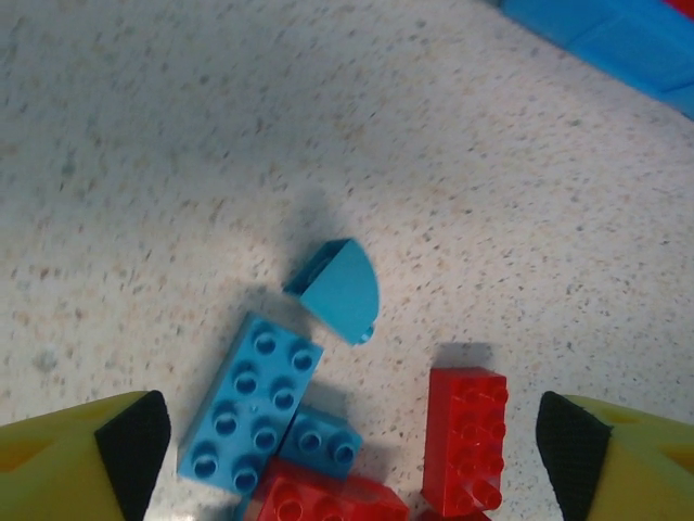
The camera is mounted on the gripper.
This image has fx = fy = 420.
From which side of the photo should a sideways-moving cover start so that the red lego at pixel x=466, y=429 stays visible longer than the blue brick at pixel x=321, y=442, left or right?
Left
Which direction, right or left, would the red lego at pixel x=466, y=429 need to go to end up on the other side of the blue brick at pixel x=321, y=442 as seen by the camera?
Left
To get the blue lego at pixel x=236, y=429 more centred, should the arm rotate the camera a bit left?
Yes
